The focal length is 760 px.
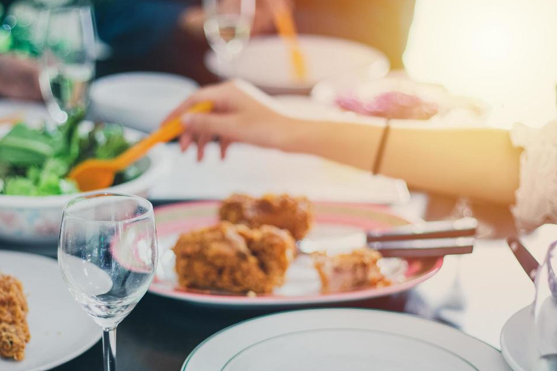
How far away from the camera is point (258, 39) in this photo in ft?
8.72

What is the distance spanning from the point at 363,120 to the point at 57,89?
637 mm

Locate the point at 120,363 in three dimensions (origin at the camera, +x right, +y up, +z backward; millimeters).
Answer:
(-195, -219, -921)

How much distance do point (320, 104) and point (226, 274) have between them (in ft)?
3.18

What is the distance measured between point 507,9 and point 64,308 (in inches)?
215

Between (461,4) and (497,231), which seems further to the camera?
(461,4)

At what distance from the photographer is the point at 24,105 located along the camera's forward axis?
6.43 ft

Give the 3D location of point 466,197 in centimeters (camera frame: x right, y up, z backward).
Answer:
(37, -2, -152)

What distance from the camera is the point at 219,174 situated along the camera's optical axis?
1646 millimetres

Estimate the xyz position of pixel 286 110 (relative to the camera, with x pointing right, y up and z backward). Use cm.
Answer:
(2, 16, -159)

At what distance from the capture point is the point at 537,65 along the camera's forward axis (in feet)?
16.7

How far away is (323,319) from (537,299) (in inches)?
14.6

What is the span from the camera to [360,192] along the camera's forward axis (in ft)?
5.22

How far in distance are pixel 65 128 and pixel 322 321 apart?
748 millimetres

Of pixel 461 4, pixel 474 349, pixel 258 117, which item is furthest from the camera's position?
pixel 461 4

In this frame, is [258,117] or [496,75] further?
[496,75]

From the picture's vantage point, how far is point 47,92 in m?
1.67

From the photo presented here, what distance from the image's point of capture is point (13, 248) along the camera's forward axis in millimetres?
1259

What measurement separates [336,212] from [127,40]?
1.52 metres

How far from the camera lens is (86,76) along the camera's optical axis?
5.25 feet

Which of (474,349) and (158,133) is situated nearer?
(474,349)

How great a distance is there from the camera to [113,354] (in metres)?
0.82

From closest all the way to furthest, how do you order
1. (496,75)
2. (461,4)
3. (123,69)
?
1. (123,69)
2. (496,75)
3. (461,4)
